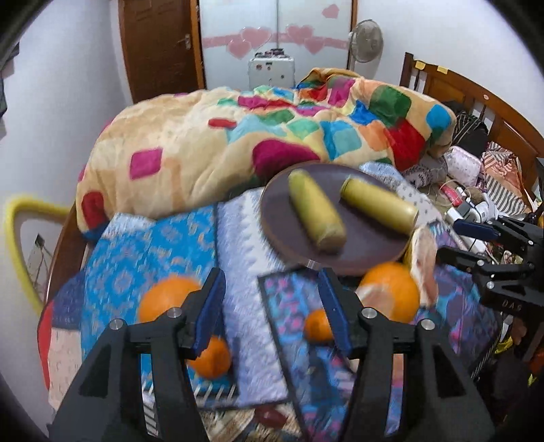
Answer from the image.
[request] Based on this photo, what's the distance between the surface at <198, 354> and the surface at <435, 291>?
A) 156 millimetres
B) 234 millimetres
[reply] B)
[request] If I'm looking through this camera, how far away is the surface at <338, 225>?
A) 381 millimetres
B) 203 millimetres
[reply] B)
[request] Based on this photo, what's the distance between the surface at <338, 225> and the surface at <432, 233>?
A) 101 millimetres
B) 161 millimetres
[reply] B)
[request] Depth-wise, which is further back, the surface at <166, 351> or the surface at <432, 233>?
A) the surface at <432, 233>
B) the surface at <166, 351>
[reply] A)
